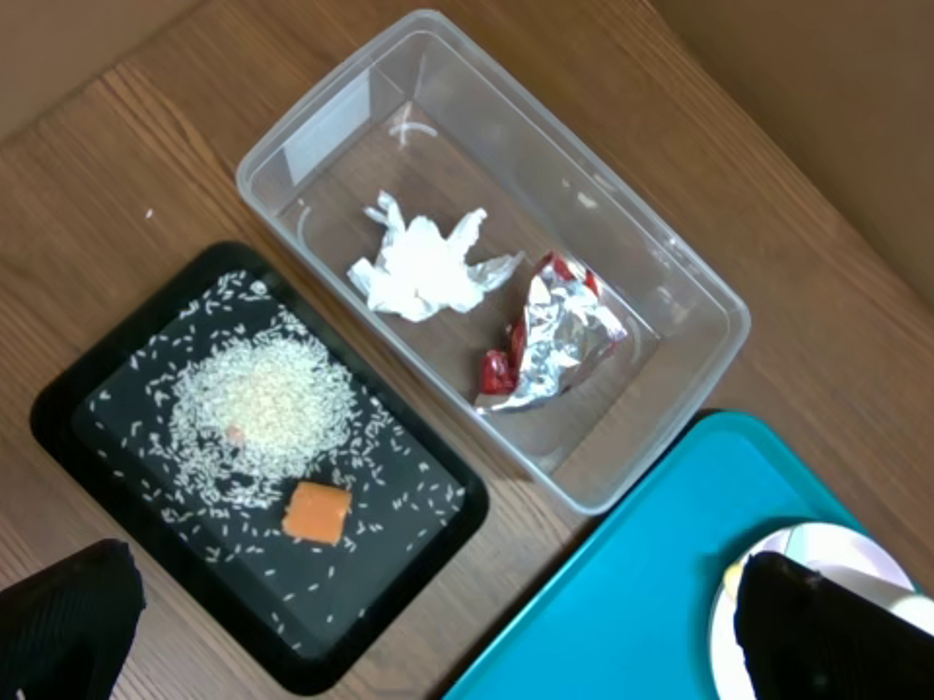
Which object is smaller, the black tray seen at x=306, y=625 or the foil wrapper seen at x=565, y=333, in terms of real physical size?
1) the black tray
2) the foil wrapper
2)
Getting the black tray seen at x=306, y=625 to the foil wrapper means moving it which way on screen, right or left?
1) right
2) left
1)
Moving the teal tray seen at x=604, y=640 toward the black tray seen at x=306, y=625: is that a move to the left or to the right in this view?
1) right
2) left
2)
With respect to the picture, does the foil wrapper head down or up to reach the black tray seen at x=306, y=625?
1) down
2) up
1)
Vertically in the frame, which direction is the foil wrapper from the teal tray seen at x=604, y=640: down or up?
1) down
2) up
2)
